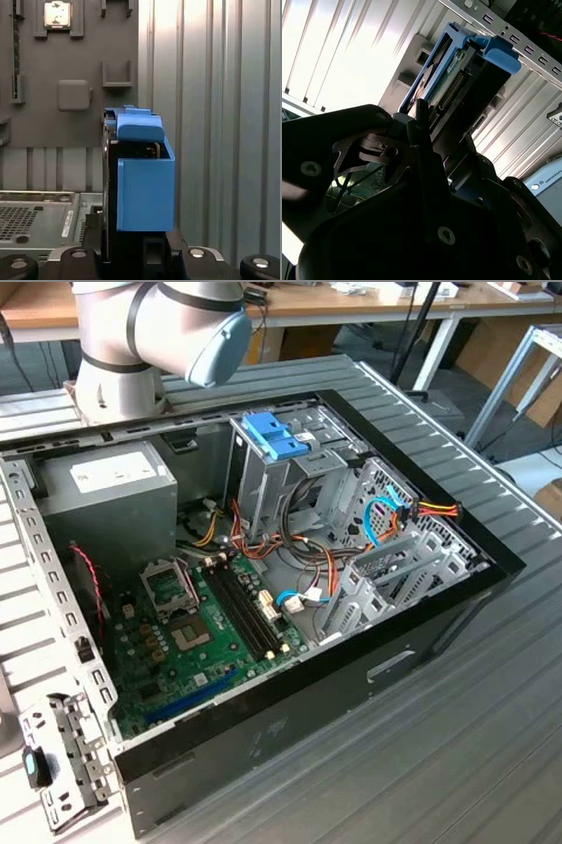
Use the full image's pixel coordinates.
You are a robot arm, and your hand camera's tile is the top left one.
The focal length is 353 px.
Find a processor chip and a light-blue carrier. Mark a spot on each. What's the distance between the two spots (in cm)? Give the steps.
Processor chip: pixel (56, 15), depth ~ 44.9 cm
Light-blue carrier: pixel (143, 188), depth ~ 11.3 cm
Offset across the image ~ 15.4 cm
Depth offset = 44.9 - 11.3 = 33.6 cm
Total distance = sqrt(offset across the image**2 + depth offset**2) = sqrt(15.4**2 + 33.6**2) = 37.0 cm
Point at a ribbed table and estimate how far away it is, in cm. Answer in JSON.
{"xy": [270, 99], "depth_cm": 47.8}
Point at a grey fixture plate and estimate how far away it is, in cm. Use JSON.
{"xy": [58, 64], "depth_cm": 46.2}
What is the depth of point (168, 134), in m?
0.47
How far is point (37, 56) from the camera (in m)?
0.46
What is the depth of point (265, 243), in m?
0.48
